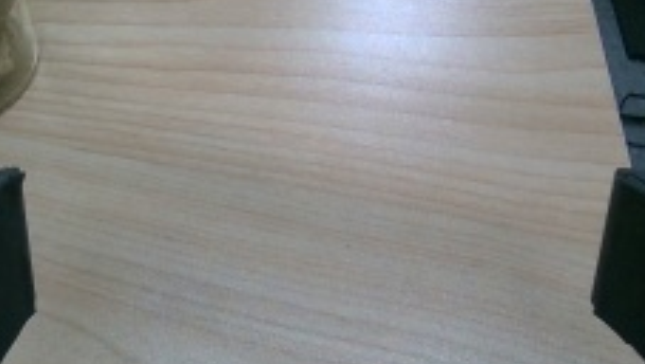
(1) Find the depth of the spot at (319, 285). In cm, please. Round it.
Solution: 13
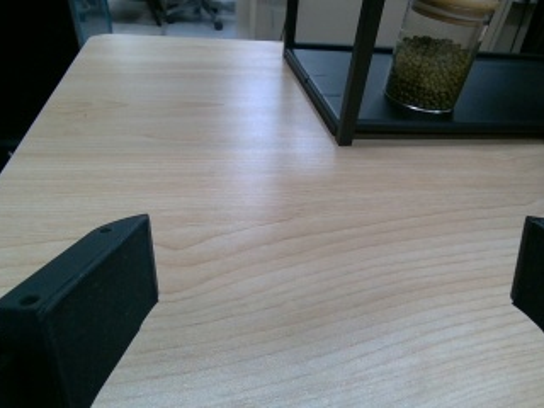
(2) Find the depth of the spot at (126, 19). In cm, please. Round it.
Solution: 294
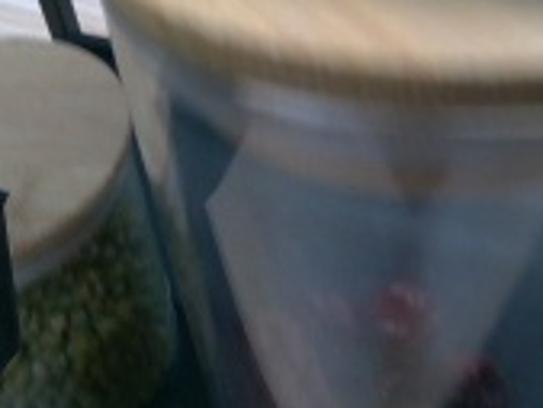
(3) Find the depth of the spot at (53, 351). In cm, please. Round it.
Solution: 15
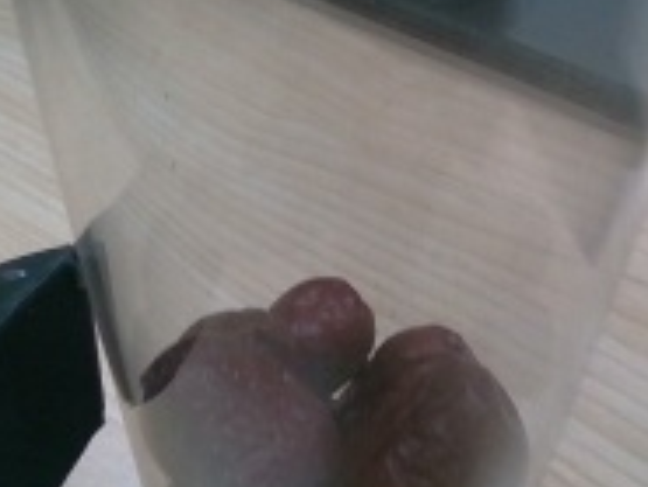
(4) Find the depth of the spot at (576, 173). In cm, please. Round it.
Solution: 6
